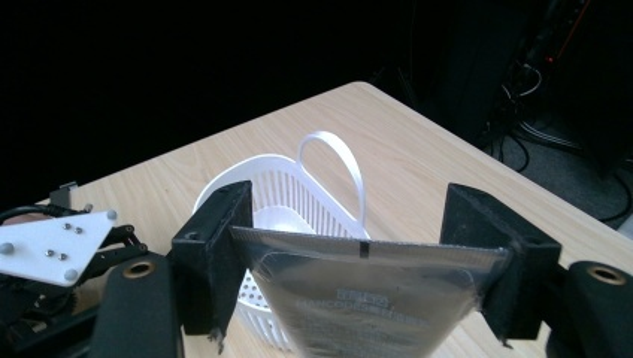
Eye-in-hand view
Q: Distance from camera: which is greater, the spot at (248,127) or the spot at (187,208)?
A: The spot at (248,127)
Q: From this vantage point, how far off is the spot at (17,267) in centimeters?
A: 19 cm
Q: distance from camera to the spot at (79,215) in centimeters?
A: 23 cm
Q: I'd like the distance from the camera to the spot at (212,300). In centimeters, please.
A: 7 cm
Q: distance from camera to the spot at (51,245) in centimeters?
A: 21 cm
Q: What depth would a depth sensor at the camera report for the spot at (609,239) in centimeters?
A: 37 cm
